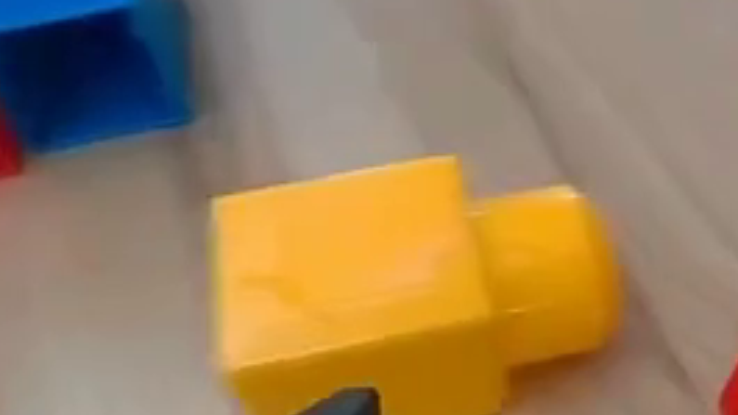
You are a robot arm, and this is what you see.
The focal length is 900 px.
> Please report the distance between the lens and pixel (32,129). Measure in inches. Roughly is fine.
8 in
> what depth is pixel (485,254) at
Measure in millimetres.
127 mm
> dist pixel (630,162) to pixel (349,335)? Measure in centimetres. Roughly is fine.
7 cm
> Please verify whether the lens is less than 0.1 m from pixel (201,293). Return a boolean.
false
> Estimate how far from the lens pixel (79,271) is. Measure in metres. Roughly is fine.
0.17 m
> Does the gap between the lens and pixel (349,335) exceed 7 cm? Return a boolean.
true
